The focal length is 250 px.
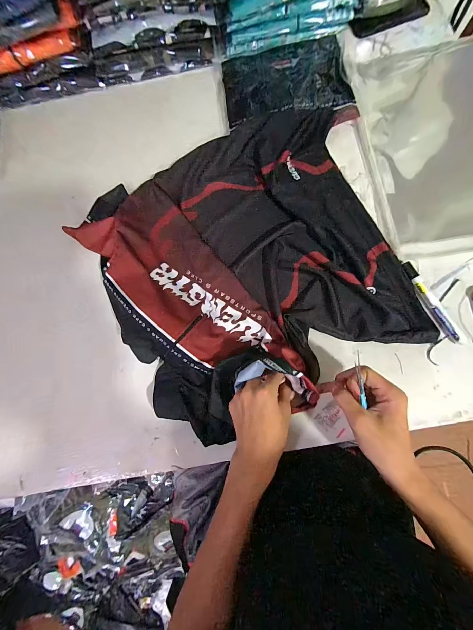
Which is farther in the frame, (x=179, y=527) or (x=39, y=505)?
(x=39, y=505)

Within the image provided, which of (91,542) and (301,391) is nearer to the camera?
(301,391)

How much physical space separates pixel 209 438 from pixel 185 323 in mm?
172

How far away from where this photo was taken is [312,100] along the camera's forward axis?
45.4 centimetres

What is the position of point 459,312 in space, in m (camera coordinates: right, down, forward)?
(0.338, -0.003, 0.388)

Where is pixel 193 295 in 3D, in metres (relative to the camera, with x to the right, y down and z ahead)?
(-0.073, -0.032, 0.423)

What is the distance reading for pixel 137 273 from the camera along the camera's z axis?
0.413 metres

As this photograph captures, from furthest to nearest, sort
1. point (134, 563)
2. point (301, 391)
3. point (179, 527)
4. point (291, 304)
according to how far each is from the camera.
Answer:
point (134, 563), point (179, 527), point (291, 304), point (301, 391)

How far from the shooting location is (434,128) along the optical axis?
765 millimetres

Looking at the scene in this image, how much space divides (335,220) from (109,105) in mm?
523

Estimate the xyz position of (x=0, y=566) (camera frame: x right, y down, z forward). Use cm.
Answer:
(-95.0, 101.1, 100.4)

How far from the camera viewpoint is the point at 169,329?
37.8 cm

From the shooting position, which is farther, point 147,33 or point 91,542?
point 91,542

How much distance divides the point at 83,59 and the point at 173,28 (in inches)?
6.85

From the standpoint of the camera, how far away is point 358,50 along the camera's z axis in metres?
0.480

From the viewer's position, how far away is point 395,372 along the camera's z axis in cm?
37.9

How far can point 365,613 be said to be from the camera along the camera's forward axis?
28.8cm

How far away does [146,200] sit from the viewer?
1.466 feet

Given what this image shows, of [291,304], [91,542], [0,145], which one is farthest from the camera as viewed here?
[91,542]

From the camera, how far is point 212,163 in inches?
17.67

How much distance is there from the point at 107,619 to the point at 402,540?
1.423 meters

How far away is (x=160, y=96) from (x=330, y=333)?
1.881 ft

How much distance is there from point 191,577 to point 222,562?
49mm
